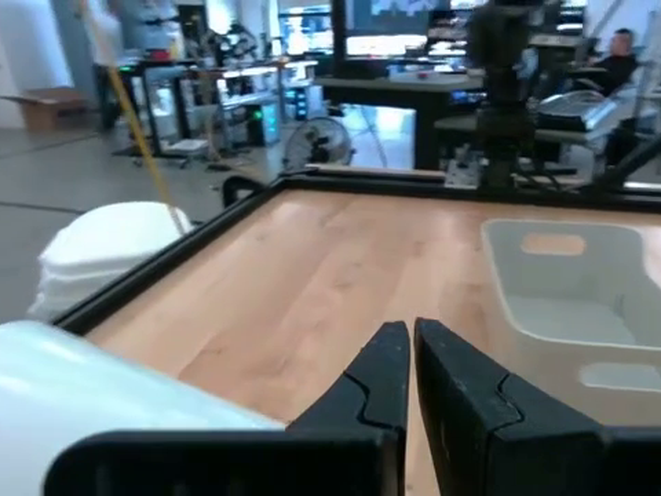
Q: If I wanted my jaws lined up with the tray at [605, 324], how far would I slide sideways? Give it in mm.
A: right by 212
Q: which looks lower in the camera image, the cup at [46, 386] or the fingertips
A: the cup at [46, 386]
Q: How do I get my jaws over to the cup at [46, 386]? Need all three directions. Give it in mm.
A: left by 104, down by 26, forward by 12
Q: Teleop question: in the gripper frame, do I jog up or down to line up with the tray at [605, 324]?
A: down
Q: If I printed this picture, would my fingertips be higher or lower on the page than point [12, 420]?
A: higher
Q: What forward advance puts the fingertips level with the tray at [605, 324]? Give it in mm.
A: 271
